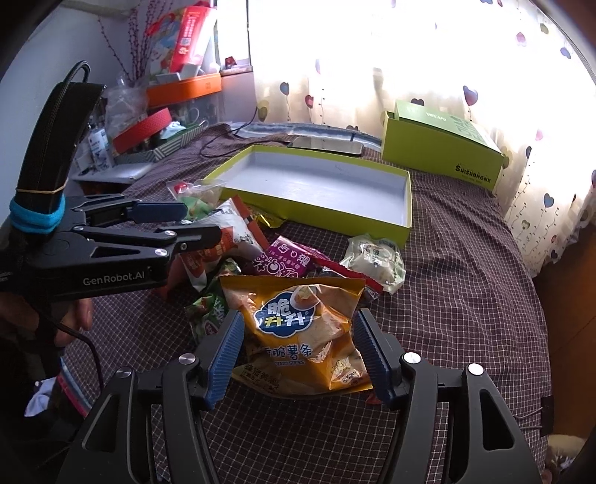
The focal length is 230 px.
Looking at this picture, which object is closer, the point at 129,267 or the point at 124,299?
the point at 129,267

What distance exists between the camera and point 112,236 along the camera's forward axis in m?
0.093

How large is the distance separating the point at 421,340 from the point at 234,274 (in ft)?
0.570

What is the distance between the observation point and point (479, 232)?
25.8cm

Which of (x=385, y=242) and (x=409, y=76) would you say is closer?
(x=385, y=242)

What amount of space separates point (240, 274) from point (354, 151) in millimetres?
366

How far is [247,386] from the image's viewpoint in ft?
0.482

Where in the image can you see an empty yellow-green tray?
(406,209)

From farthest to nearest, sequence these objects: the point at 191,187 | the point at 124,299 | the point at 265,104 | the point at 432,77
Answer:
the point at 265,104 → the point at 432,77 → the point at 191,187 → the point at 124,299

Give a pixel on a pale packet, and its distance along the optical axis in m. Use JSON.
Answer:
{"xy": [376, 261], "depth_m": 0.203}

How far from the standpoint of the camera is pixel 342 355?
125 mm

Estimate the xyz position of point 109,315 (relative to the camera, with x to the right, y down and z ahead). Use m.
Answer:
(-0.205, 0.068, 0.181)

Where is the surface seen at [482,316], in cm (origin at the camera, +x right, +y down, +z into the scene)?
(19.1, 6.6, 17.3)

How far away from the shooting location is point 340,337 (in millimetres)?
129

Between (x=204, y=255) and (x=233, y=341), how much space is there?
4.39 inches

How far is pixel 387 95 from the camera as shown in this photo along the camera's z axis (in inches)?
20.71

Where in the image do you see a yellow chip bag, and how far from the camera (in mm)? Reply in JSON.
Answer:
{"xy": [302, 328], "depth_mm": 125}

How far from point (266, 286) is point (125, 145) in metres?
0.689

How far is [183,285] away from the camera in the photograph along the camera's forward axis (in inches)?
8.36

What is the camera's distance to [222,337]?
8.7cm
